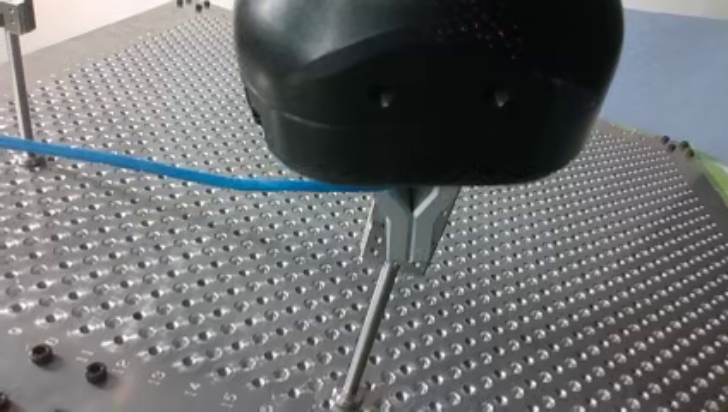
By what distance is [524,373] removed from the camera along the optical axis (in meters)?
0.342

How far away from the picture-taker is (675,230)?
56.2 centimetres

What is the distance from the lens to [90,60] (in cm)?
56.6

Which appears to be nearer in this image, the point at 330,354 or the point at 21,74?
the point at 330,354

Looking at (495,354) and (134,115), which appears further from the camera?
(134,115)

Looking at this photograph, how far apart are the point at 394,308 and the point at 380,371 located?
2.26 inches

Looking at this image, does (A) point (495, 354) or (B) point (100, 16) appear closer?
(A) point (495, 354)

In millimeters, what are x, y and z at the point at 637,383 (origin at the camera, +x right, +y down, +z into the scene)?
(184, 113, 357)

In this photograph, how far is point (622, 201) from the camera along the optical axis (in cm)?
59.0

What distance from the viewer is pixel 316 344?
32.3cm

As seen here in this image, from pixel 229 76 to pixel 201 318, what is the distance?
383mm

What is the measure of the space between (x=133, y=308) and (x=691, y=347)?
40.1cm

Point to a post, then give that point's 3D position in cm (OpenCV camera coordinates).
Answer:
[370, 335], at (0.1, 6.0, 26.5)

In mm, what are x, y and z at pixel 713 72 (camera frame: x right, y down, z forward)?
(521, -218, 790)

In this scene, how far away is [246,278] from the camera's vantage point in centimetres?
35.3

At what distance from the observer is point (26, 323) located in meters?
0.287

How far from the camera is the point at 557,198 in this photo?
0.561 metres

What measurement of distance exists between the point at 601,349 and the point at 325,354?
20.4 centimetres
